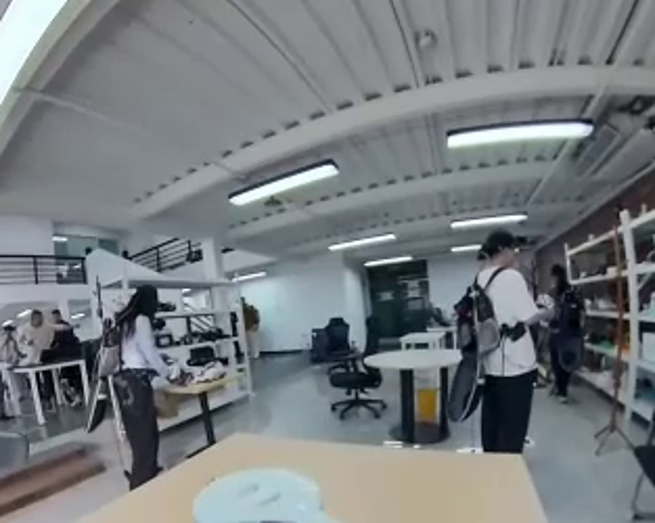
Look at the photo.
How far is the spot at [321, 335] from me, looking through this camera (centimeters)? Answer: 591.0 centimeters
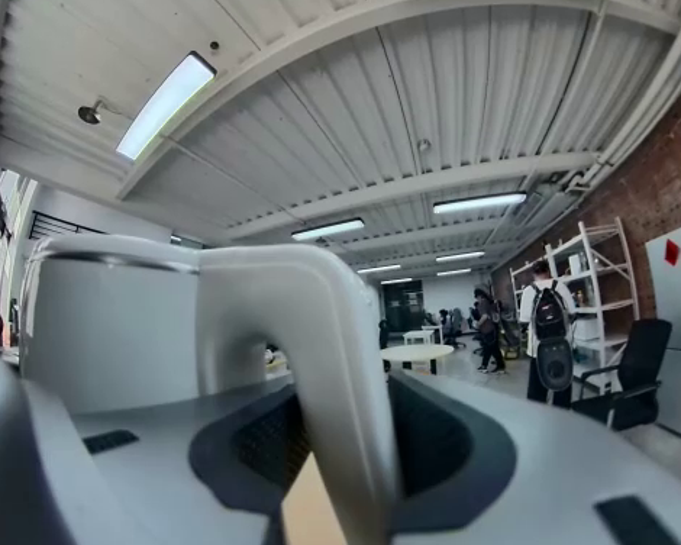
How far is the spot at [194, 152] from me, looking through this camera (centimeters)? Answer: 186.4 centimeters
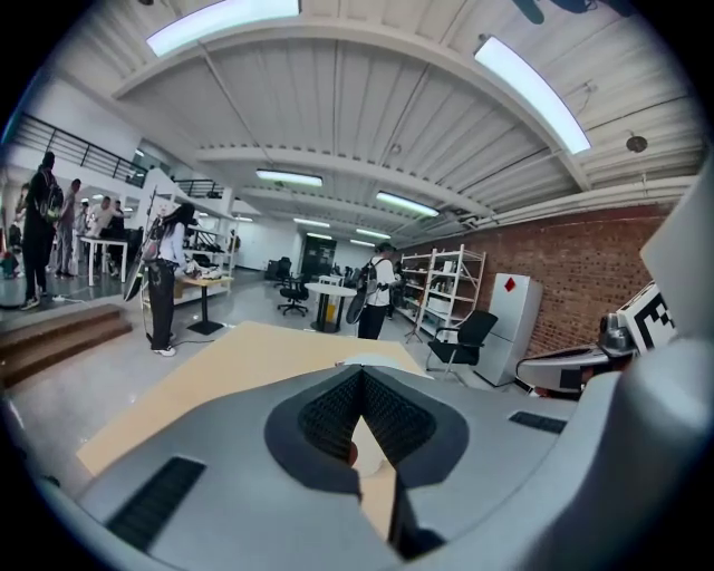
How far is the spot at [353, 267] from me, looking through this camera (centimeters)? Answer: 576.5 centimeters
